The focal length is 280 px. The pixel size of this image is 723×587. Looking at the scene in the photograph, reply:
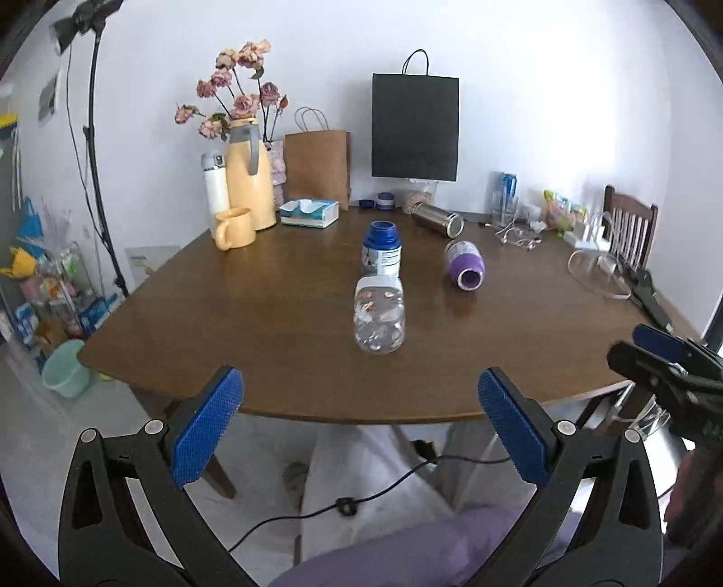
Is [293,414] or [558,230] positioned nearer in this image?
[293,414]

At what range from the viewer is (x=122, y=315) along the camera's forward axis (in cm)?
36.7

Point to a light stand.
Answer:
[93, 160]

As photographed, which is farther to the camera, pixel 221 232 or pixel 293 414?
pixel 221 232

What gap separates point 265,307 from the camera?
41.0 centimetres

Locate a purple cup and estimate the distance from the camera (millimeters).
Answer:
[466, 264], 426 millimeters

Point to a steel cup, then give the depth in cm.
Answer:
[438, 218], 67.3 cm

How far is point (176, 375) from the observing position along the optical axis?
0.912 ft

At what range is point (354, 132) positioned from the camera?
31.45 inches

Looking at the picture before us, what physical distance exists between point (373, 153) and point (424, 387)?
26.24 inches

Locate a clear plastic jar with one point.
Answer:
[378, 314]

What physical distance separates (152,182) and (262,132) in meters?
0.62

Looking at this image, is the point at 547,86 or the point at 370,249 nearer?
the point at 370,249

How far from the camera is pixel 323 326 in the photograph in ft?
1.23

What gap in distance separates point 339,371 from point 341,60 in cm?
88.4

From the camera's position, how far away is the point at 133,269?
1105 mm

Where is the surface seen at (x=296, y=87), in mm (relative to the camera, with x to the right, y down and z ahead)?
(-197, -643, 714)

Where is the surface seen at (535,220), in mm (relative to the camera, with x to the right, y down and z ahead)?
(637, -241, 834)

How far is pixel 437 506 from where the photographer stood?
0.28 m

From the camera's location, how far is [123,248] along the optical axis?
3.420 feet

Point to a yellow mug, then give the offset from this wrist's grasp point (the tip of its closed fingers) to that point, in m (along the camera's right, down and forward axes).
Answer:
(234, 228), offset (-0.281, -0.169, 0.451)

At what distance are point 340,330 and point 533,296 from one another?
35.4 centimetres

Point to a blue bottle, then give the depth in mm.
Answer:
(382, 249), 432 mm
